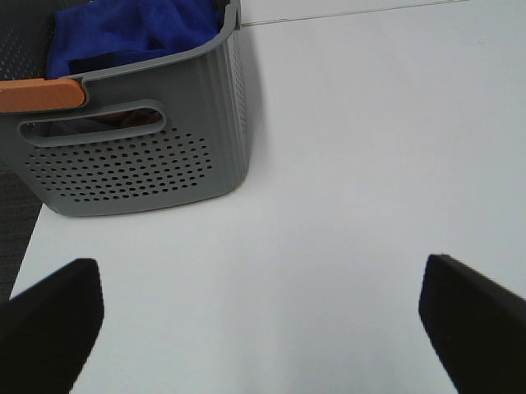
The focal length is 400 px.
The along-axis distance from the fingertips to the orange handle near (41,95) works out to 8.0 inches.
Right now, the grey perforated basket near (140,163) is 11.3 inches from the gripper tips.
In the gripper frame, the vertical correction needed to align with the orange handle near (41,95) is 0.9 inches up.
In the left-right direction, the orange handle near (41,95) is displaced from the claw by 6.2 inches left.
